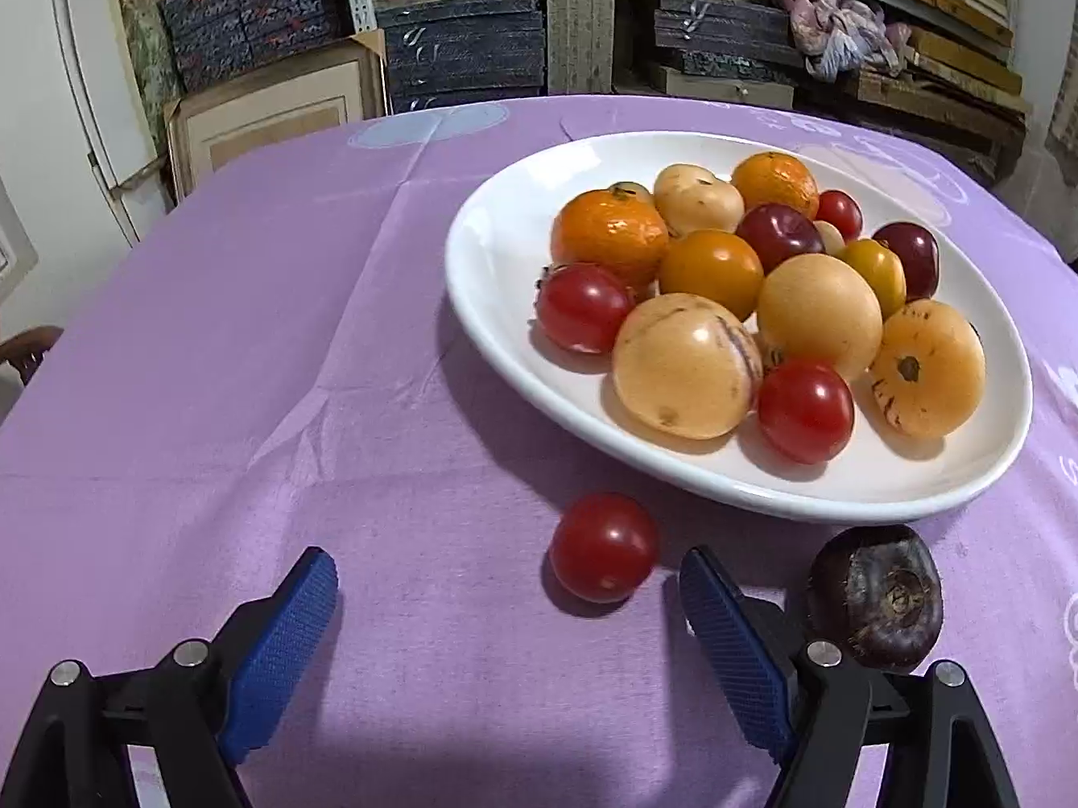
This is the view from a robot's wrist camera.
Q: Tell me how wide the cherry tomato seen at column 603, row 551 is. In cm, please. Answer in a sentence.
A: The width of the cherry tomato seen at column 603, row 551 is 2.7cm.
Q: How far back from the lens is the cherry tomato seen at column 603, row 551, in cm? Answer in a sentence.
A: The depth of the cherry tomato seen at column 603, row 551 is 11.1cm.
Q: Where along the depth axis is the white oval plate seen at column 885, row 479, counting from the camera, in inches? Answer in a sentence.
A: The white oval plate seen at column 885, row 479 lies at roughly 4.9in from the camera.
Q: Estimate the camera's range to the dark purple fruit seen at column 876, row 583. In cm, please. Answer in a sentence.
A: In camera coordinates, the dark purple fruit seen at column 876, row 583 has a depth of 9.4cm.
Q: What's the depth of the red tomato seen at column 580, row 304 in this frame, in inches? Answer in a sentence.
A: From where the picture was taken, the red tomato seen at column 580, row 304 is about 6.1in away.
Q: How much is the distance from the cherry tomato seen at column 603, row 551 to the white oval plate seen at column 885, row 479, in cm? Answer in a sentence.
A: In the real scene, the cherry tomato seen at column 603, row 551 and the white oval plate seen at column 885, row 479 are separated by 10.1cm, point to point.
